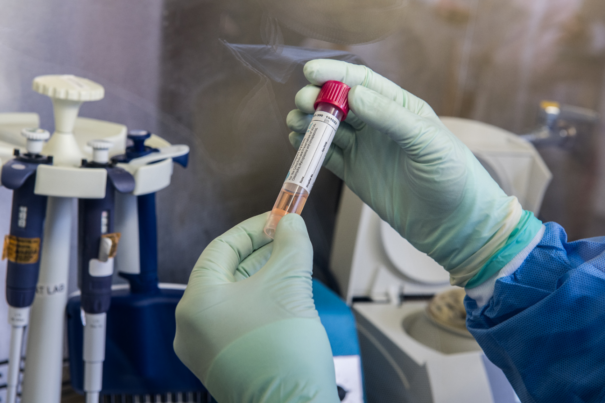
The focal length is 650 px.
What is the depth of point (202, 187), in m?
0.518
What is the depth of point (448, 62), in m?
0.803
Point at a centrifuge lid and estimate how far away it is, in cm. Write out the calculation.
Pixel: (411, 259)
Opposite edges: (380, 230), (446, 283)
Size in pixels = √((446 − 380)² + (283 − 230)²) = 85 px
Physical size ≈ 8.9 cm
Distance from the camera = focal length × physical size / size in pixels = 650 × 8.9 / 85 = 68.1 cm
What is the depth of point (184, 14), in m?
0.508
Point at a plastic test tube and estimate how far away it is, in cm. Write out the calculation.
Pixel: (311, 152)
Opposite edges: (272, 237), (342, 83)
Size in pixels = √((342 − 272)² + (237 − 83)²) = 169 px
Physical size ≈ 9.4 cm
Distance from the camera = focal length × physical size / size in pixels = 650 × 9.4 / 169 = 36.2 cm
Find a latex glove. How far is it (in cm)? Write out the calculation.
Pixel: (416, 174)
Opposite edges: (305, 67), (507, 261)
Size in pixels = √((507 − 305)² + (261 − 67)²) = 280 px
Physical size ≈ 17.8 cm
Distance from the camera = focal length × physical size / size in pixels = 650 × 17.8 / 280 = 41.3 cm
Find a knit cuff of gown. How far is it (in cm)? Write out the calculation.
Pixel: (505, 271)
Opposite edges: (474, 299), (546, 228)
Size in pixels = √((546 − 474)² + (299 − 228)²) = 101 px
Physical size ≈ 6.5 cm
Distance from the camera = focal length × physical size / size in pixels = 650 × 6.5 / 101 = 41.8 cm
